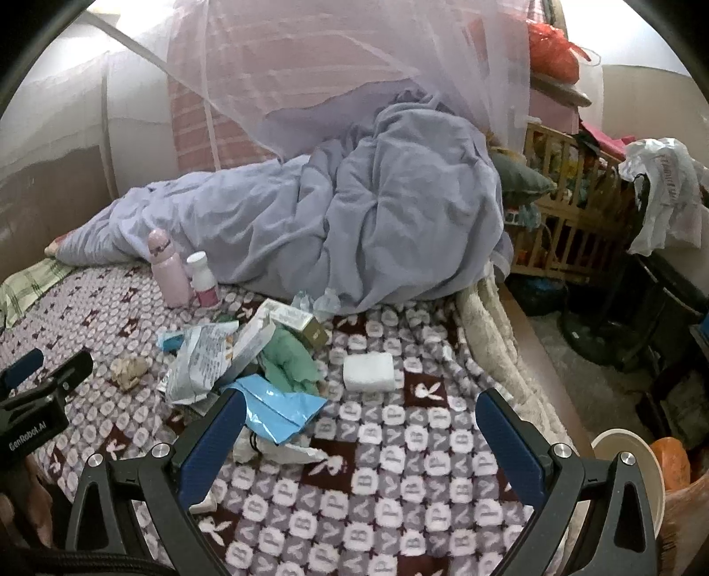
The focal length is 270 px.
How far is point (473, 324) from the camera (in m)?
0.329
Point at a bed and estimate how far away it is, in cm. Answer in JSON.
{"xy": [399, 487], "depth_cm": 21.1}
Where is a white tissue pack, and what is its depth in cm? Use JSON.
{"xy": [368, 371], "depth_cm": 30.1}
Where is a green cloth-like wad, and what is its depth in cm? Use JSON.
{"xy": [290, 365], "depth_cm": 31.2}
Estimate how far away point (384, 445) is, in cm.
24.7
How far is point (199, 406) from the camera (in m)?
0.243
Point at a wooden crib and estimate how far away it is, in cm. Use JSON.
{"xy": [571, 212], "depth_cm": 78.2}
